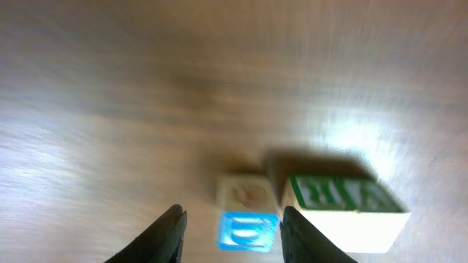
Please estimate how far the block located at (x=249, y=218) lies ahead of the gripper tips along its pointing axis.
0.6 inches.
